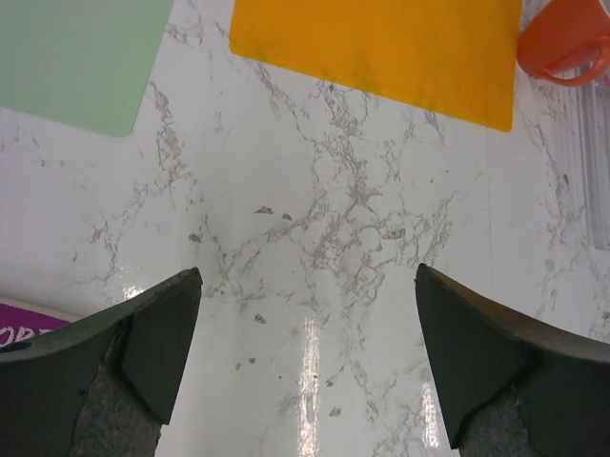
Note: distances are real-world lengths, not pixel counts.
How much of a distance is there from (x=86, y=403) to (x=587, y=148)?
550mm

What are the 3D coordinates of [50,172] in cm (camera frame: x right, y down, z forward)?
(-19.6, -4.3, 27.9)

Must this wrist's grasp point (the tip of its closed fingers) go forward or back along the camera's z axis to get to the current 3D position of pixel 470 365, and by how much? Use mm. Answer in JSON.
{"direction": "back", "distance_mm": 52}

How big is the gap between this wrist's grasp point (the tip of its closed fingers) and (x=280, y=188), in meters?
0.19

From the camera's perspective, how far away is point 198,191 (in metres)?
0.31

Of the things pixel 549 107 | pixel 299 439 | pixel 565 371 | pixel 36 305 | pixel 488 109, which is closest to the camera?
pixel 565 371

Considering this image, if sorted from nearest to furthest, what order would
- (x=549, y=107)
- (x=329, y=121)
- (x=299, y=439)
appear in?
1. (x=299, y=439)
2. (x=329, y=121)
3. (x=549, y=107)

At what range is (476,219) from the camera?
1.265 ft

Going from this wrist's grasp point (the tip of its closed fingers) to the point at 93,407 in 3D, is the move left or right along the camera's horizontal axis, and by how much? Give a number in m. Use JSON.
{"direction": "left", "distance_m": 0.043}

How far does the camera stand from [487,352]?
0.288 feet

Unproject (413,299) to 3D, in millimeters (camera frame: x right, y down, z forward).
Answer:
(97, 66, 352)

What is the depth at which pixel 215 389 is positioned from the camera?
11.52 inches

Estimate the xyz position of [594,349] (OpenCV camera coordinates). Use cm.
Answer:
(5.2, 2.2, 6.8)

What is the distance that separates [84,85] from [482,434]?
34.3 cm

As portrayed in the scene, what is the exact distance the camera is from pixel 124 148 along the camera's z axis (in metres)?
0.30

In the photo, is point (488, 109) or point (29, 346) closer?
point (29, 346)

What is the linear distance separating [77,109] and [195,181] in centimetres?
10.5

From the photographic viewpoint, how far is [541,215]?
1.352ft

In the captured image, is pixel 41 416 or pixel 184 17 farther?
pixel 184 17

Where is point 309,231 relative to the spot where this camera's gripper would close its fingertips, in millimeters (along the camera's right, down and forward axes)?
(1, -17, 183)

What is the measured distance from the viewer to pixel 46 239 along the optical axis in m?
0.27

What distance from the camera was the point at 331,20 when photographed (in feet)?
1.20

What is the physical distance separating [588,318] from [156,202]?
46.5cm

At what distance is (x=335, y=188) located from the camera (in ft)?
1.13

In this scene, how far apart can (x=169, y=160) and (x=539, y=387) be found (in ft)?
0.98

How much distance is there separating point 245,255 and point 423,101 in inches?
9.54
